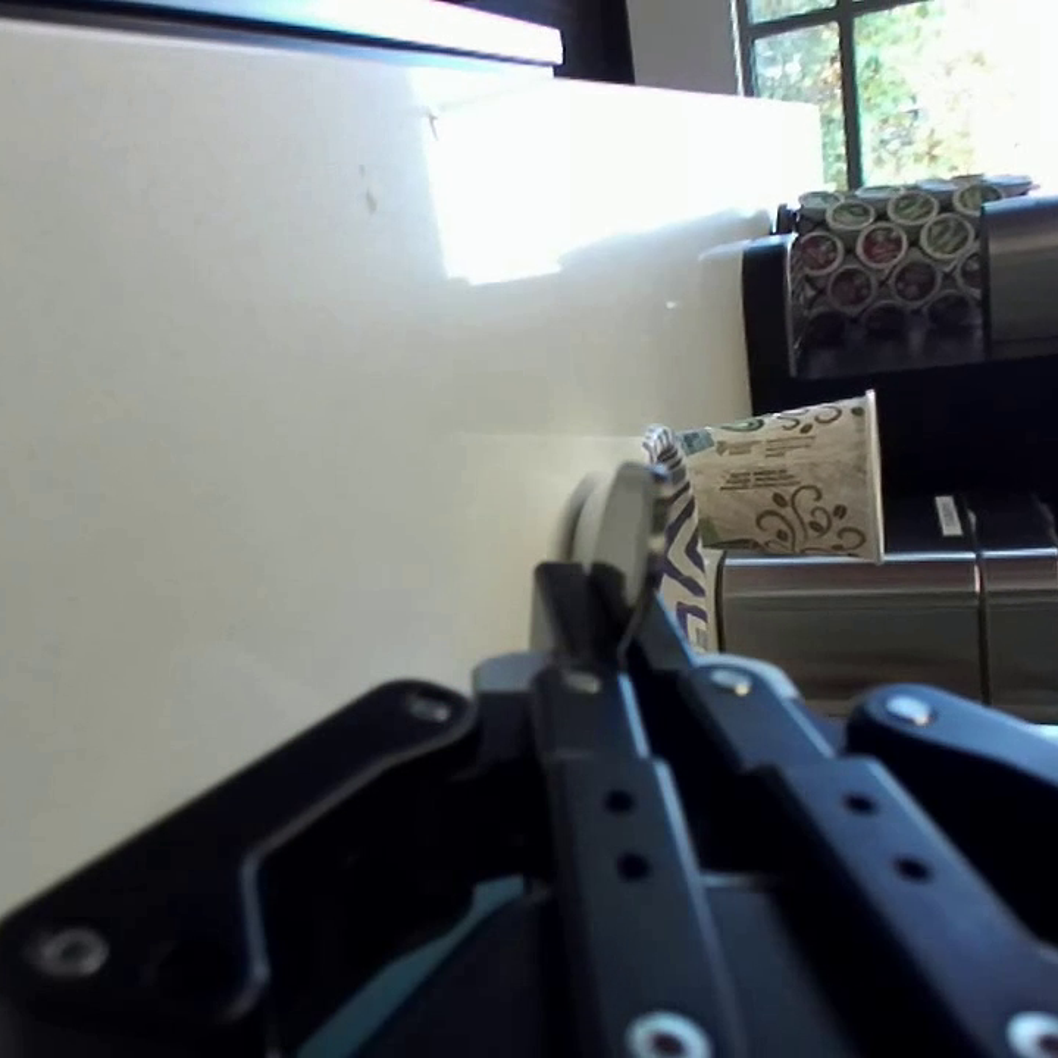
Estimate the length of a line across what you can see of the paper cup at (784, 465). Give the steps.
Actual size: about 7.1 cm
Opposite edges: (773, 414), (803, 552)
Apparent size = sqrt((803 - 773)^2 + (552 - 414)^2) = 141 px
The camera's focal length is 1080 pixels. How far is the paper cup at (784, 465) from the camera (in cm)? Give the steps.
Distance = focal length * actual size / apparent size = 1080 * 7.1 / 141 = 54.4 cm
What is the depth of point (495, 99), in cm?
38.9
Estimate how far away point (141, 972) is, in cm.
8.4
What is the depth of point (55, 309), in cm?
17.9
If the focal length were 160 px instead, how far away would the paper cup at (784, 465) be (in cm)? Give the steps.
Distance = focal length * actual size / apparent size = 160 * 7.1 / 141 = 8.1 cm
